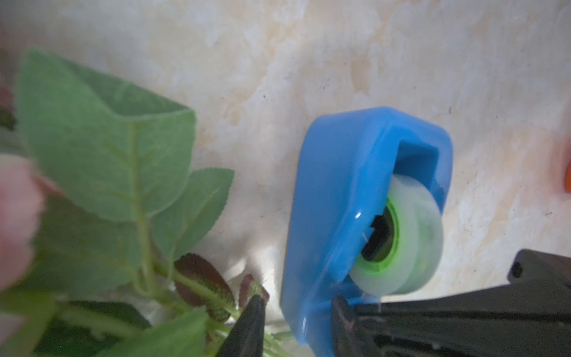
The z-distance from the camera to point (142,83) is 7.8 cm.
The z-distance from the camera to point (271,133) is 10.0 cm.
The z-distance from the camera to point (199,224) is 8.1 cm.
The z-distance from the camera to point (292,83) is 9.9 cm.
